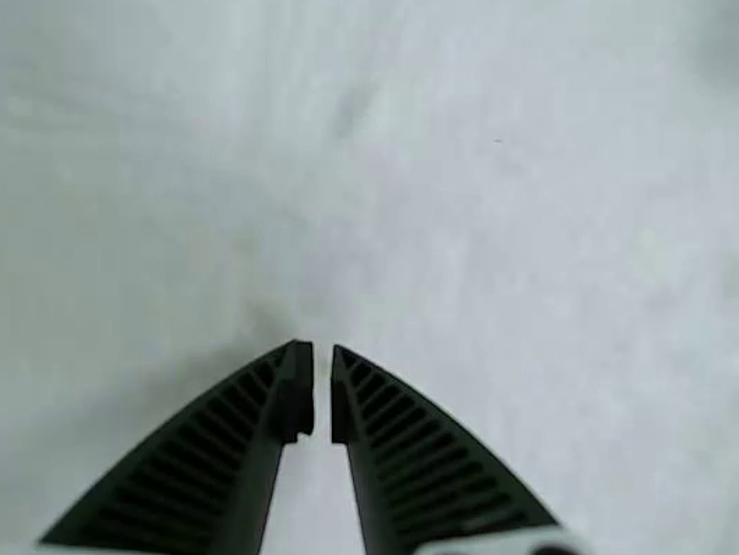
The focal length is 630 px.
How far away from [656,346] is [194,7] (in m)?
0.13

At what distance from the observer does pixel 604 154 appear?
141 mm

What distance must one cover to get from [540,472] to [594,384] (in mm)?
23

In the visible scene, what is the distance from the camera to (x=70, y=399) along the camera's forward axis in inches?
5.34

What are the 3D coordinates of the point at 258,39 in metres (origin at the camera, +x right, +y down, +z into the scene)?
(-0.024, -0.052, 0.138)

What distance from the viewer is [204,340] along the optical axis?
137 millimetres

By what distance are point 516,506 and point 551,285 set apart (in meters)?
0.06

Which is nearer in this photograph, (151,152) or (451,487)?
(451,487)

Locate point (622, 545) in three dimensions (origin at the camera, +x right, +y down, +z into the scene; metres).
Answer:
(0.055, 0.058, 0.141)

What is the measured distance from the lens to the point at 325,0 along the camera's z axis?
0.14 m

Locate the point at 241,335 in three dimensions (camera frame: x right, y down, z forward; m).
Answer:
(-0.028, 0.013, 0.137)

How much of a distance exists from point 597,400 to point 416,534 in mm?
72

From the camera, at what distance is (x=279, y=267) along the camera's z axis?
13.8 centimetres

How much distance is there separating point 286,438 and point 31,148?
84mm

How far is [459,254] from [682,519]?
0.08 m

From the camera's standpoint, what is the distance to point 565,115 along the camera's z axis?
0.461ft

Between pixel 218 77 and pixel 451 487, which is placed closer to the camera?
pixel 451 487

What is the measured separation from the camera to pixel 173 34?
0.14 meters

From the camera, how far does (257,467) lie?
100 millimetres

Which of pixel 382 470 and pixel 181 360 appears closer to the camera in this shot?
pixel 382 470

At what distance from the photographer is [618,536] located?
0.14m
